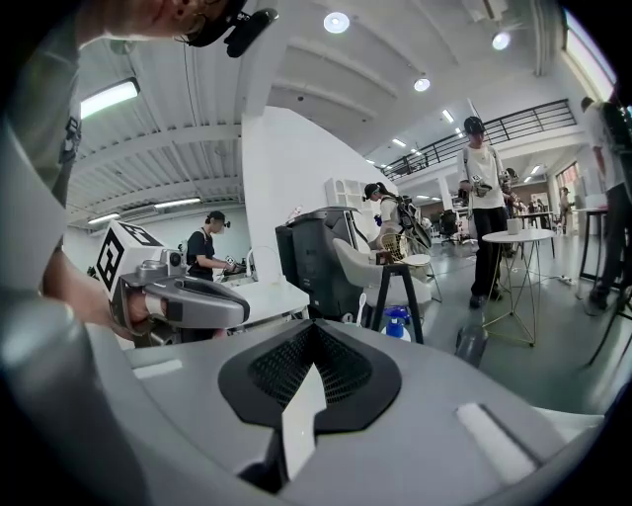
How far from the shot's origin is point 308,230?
1268 mm

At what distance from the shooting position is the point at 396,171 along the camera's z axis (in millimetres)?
5681

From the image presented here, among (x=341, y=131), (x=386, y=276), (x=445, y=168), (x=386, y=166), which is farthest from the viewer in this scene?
(x=386, y=166)

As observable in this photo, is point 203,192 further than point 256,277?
Yes

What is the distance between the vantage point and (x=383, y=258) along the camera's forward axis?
107.8 cm

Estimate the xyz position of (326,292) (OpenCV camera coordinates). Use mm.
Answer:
(80, 375, 1189)

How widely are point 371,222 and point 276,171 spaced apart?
84.51 inches

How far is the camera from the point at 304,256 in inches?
52.83

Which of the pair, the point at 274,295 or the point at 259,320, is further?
the point at 274,295

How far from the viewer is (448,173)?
373.8cm

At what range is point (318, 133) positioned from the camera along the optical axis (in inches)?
108.47

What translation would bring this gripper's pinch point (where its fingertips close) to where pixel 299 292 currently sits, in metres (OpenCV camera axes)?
(-0.099, 0.234, 0.803)

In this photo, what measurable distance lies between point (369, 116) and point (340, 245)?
21.112ft

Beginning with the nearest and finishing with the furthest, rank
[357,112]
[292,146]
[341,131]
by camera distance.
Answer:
[292,146] < [357,112] < [341,131]

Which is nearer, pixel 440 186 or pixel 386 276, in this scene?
pixel 386 276

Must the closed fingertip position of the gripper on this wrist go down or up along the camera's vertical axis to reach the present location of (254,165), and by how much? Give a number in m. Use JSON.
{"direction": "up", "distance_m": 0.898}

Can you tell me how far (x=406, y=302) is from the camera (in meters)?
0.645

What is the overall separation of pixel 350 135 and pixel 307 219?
6.266 metres

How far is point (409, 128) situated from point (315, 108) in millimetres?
3478

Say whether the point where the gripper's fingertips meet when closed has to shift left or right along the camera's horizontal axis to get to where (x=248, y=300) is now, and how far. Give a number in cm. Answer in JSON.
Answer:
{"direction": "left", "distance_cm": 42.9}

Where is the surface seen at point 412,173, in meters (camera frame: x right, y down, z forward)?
(3.732, -2.843, 4.907)

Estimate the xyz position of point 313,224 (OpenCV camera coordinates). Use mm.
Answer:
(-25, -177, 1214)

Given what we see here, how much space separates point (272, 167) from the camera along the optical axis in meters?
2.233

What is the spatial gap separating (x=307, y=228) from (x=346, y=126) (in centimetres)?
602.0

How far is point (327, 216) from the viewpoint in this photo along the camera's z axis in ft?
3.929

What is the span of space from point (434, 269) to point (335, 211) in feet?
7.471

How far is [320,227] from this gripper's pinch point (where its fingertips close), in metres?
1.102
